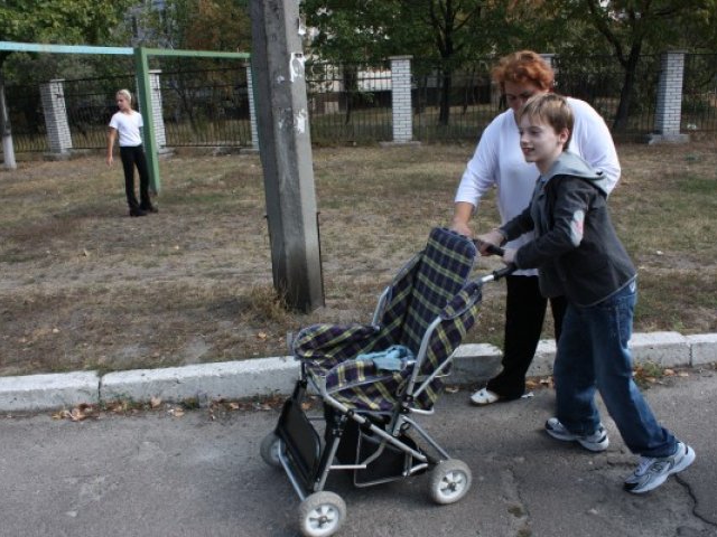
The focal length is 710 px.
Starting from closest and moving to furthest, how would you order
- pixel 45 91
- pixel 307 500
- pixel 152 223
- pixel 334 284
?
1. pixel 307 500
2. pixel 334 284
3. pixel 152 223
4. pixel 45 91

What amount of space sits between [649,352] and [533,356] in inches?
32.2

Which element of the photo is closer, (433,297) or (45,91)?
(433,297)

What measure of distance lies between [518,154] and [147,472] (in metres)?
2.32

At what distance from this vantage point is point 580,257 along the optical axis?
281 centimetres

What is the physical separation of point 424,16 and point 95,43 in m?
10.3

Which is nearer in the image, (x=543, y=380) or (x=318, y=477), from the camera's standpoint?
(x=318, y=477)

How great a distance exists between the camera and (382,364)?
2.79 meters

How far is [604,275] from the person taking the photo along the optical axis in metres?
2.80

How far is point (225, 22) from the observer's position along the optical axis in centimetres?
3301

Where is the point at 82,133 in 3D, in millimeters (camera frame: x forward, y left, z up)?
(20278, 7938, 3881)

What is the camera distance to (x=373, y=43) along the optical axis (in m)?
23.8

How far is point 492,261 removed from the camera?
654 centimetres

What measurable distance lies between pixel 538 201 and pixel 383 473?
51.8 inches

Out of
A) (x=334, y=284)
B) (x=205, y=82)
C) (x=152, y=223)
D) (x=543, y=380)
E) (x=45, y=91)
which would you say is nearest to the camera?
(x=543, y=380)

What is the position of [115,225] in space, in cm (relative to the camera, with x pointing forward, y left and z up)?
(899, 309, 55)

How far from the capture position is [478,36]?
22806 millimetres

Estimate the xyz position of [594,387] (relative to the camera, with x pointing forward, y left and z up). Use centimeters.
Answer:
(330, -110, -56)

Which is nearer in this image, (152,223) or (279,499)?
(279,499)

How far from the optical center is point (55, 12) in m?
16.0

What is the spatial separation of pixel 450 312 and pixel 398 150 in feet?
46.5

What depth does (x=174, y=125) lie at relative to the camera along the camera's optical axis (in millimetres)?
20118

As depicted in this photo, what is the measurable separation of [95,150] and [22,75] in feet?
24.8
